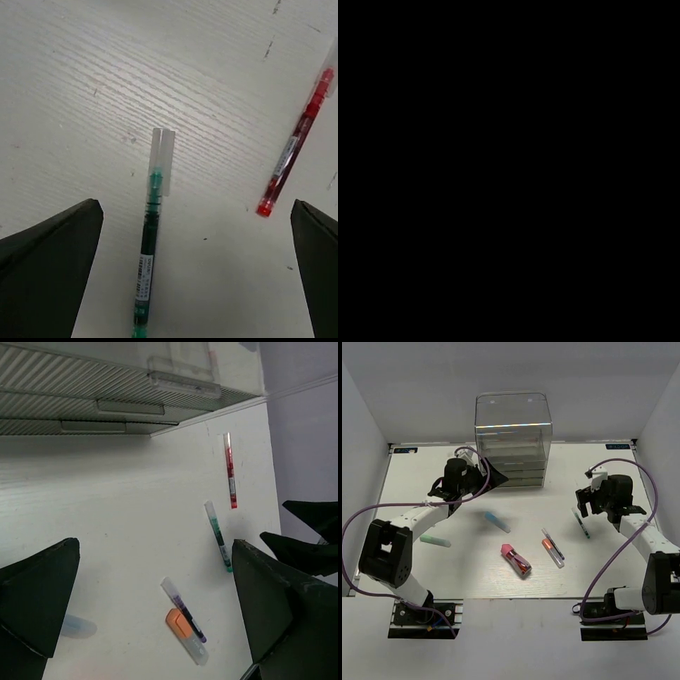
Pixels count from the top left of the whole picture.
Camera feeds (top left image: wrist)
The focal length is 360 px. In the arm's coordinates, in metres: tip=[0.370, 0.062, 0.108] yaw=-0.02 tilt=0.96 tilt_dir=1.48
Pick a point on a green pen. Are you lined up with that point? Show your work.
Green pen: pixel (147, 246)
Where the gripper would land, going straight down: (186, 203)
Offset right in the image ~ -0.025 m
Offset up in the image ~ -0.029 m
Image right, in the arm's axes = (cos(yaw), sin(yaw)) = (cos(-0.02), sin(-0.02)) = (1.000, -0.020)
Image up, in the arm's axes = (-sin(yaw), cos(yaw)) = (0.020, 1.000)
Move = offset right * image right + offset up * image up = -0.025 * (1.000, -0.020) + (-0.029) * (0.020, 1.000) = (-0.026, -0.029) m
Target = tip + move = (0.370, 0.062) + (-0.026, -0.029) = (0.344, 0.033) m
Distance to move = sqrt((-0.026)**2 + (-0.029)**2) = 0.039 m
Lined up (within 0.02 m)? 0.039 >= 0.02, so no
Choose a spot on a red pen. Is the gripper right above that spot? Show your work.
Red pen: pixel (297, 142)
Where the gripper would land, going straight down: (186, 203)
Offset right in the image ~ 0.077 m
Offset up in the image ~ 0.044 m
Image right, in the arm's axes = (cos(yaw), sin(yaw)) = (cos(-0.02), sin(-0.02)) = (1.000, -0.020)
Image up, in the arm's axes = (-sin(yaw), cos(yaw)) = (0.020, 1.000)
Move = offset right * image right + offset up * image up = 0.077 * (1.000, -0.020) + 0.044 * (0.020, 1.000) = (0.078, 0.042) m
Target = tip + move = (0.370, 0.062) + (0.078, 0.042) = (0.448, 0.104) m
Distance to move = sqrt(0.078**2 + 0.042**2) = 0.089 m
Lined up (within 0.02 m)? 0.089 >= 0.02, so no
